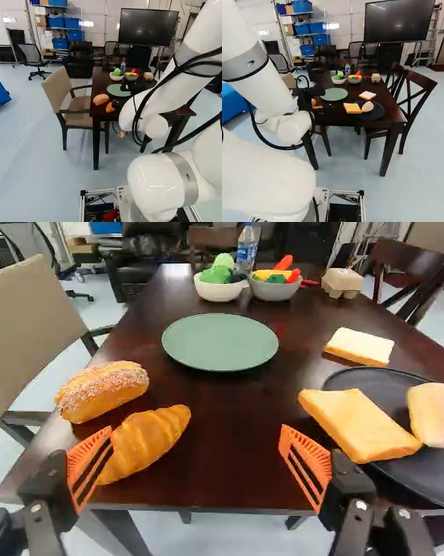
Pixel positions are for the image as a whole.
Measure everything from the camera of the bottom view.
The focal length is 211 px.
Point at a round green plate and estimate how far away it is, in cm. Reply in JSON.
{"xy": [222, 341], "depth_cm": 46.9}
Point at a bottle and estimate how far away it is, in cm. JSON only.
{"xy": [246, 249], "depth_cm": 70.7}
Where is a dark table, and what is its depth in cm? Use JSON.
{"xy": [216, 426], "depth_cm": 30.3}
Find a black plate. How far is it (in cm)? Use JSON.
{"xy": [401, 474], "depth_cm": 23.9}
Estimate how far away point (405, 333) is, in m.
0.51
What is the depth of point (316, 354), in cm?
44.5
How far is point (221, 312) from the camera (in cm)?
60.9
